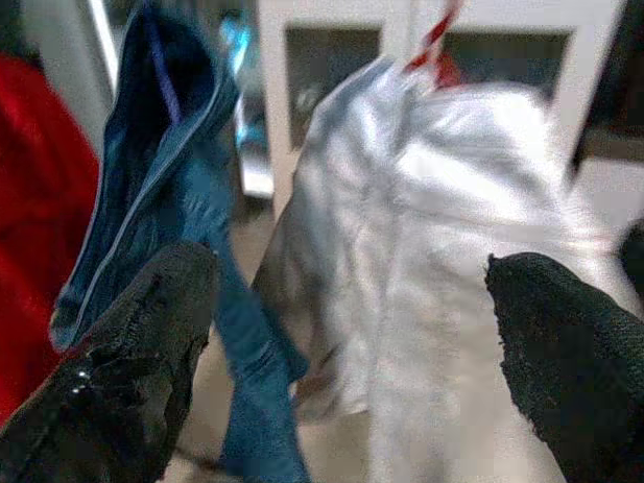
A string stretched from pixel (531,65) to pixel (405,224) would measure 30.2 in.
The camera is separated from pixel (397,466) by 13.8 in.
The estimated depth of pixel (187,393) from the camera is 3.1 in.
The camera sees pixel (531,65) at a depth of 33.6 in.
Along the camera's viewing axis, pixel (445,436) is 10.9 in out.
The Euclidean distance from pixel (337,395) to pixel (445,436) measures 7.2 in.
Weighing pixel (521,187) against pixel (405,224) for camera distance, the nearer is pixel (521,187).
